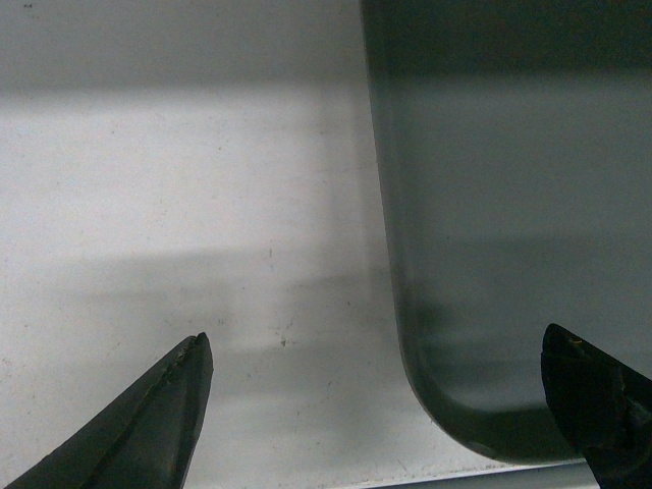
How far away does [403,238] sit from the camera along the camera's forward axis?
129 millimetres

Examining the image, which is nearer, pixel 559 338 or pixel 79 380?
pixel 559 338

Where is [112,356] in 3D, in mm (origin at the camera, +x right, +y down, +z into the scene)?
(-66, 31, 122)

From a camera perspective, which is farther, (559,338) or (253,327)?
(253,327)

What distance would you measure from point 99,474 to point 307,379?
0.218 feet

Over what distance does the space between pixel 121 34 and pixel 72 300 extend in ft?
0.338

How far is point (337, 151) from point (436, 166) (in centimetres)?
3.9

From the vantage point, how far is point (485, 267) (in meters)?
0.131

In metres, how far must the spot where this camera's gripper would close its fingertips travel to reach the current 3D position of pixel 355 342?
0.026

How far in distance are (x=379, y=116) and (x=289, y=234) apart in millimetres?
50

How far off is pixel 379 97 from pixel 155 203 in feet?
0.282

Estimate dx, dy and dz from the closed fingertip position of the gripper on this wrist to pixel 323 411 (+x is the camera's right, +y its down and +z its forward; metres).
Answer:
(-0.012, 0.027, 0.025)

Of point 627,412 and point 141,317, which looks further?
point 141,317

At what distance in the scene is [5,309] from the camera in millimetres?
131

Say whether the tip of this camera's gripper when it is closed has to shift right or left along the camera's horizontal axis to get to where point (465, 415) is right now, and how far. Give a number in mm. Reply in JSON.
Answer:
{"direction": "right", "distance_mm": 28}

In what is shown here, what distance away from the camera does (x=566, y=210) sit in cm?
14.0

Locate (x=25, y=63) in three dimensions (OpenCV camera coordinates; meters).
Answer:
(-0.115, -0.070, 0.153)

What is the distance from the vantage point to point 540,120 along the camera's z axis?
0.481 feet

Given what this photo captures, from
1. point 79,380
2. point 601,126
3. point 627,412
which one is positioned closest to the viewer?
point 627,412

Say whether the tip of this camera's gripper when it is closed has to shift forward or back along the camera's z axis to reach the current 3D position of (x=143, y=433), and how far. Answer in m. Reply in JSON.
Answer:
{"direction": "back", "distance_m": 0.028}

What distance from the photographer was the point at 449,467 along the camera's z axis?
0.118m

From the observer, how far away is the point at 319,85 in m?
0.160

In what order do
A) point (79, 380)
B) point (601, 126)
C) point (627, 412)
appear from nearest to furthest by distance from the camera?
point (627, 412) < point (79, 380) < point (601, 126)

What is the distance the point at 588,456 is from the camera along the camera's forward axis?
0.085 meters

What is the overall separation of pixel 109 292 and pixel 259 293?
50 millimetres

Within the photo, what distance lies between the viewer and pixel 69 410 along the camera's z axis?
0.116 m

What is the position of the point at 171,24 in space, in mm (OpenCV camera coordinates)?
(-64, -88, 159)
